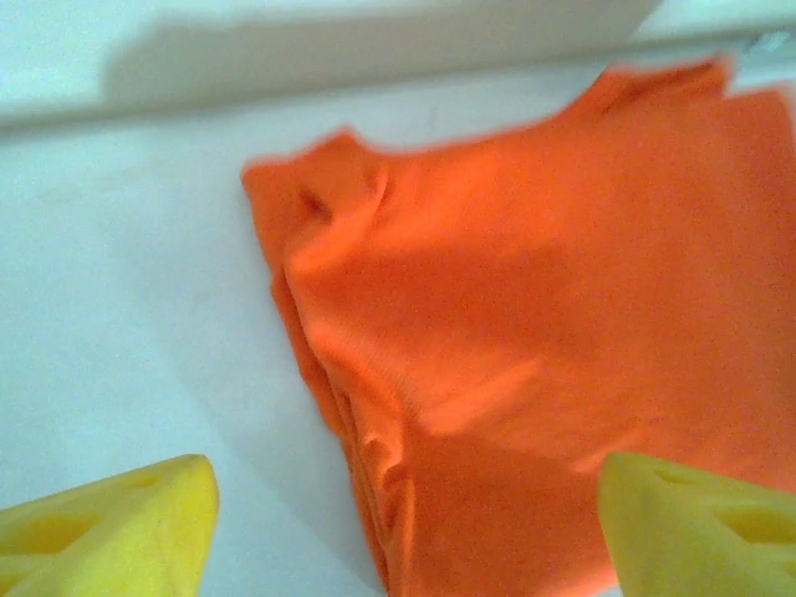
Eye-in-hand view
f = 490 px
Hey, is the cloth near (515, 305) within 0.04 m of your fingertips right now?
1) No 2) Yes
Answer:
1
